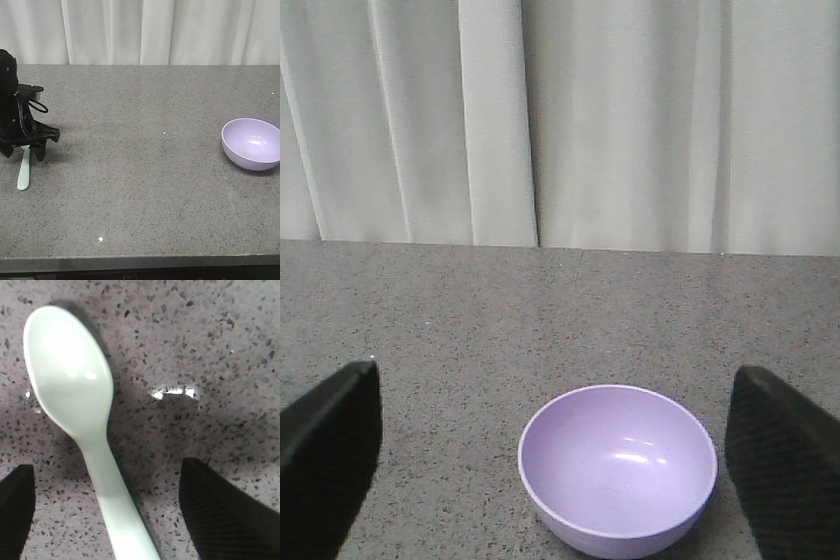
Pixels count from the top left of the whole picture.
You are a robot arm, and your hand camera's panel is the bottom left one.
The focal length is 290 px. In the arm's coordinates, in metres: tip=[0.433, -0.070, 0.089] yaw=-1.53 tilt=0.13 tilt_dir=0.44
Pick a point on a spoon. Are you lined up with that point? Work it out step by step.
Spoon: pixel (69, 379)
Spot straight below the gripper: (107, 462)
Gap right in the image ≈ -0.017 m
Gap up in the image ≈ 0.039 m
Image right, in the arm's axes = (cos(yaw), sin(yaw)) = (cos(-1.53), sin(-1.53)) = (0.041, -0.999)
Image up, in the arm's axes = (-sin(yaw), cos(yaw)) = (0.999, 0.041)
Move = gap right · image right + gap up · image up = -0.017 · (0.041, -0.999) + 0.039 · (0.999, 0.041) = (0.038, 0.019) m
Goal = tip + move = (0.433, -0.070) + (0.038, 0.019) = (0.471, -0.051) m
Length of the move = √(0.038² + 0.019²) = 0.042 m
Lined up (within 0.02 m)? 0.042 ≥ 0.02, so no
